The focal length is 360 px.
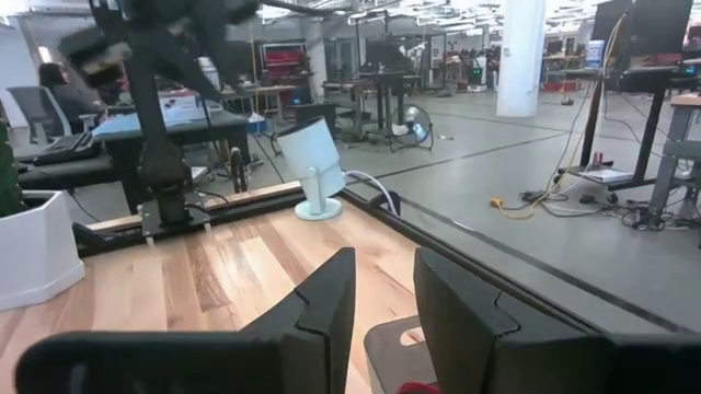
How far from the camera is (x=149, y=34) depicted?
302mm

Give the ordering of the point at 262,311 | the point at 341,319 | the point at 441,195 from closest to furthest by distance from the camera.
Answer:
the point at 341,319 → the point at 262,311 → the point at 441,195

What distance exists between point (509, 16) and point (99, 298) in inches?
210.82

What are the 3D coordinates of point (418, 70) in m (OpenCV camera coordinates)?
(0.974, -1.854, 5.139)

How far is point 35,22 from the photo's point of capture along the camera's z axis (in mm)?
3907

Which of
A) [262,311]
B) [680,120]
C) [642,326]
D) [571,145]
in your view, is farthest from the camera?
[571,145]

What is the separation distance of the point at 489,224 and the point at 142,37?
105.29 inches

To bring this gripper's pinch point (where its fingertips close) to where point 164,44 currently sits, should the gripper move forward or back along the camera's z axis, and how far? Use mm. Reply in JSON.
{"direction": "forward", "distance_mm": 197}

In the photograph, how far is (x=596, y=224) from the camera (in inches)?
101.01

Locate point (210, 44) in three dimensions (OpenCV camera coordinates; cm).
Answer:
(-12.8, -14.1, 32.2)

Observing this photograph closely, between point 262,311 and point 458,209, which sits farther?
point 458,209

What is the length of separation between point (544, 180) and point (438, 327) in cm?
379.8

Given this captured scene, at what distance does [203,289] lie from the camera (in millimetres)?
534

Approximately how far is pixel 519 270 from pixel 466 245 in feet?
1.28

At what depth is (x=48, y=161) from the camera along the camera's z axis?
1.05m

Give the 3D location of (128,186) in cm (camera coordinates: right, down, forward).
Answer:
(-67.9, -3.7, 107.8)

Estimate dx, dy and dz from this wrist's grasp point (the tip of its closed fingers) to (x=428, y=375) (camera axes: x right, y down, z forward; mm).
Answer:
(63, 150, 227)

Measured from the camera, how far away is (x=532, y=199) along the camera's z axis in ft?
9.92

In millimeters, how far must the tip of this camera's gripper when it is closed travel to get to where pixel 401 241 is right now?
541

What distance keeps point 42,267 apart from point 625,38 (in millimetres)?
3504

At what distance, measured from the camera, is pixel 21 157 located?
1.08 meters

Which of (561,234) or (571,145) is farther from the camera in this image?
(571,145)

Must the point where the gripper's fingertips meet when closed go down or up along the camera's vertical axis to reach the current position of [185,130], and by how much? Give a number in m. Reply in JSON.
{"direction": "up", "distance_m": 0.239}

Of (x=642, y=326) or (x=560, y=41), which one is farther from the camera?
(x=560, y=41)

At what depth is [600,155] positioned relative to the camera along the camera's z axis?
10.733 ft

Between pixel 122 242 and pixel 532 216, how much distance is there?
2.78m

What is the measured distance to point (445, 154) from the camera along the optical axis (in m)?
4.24
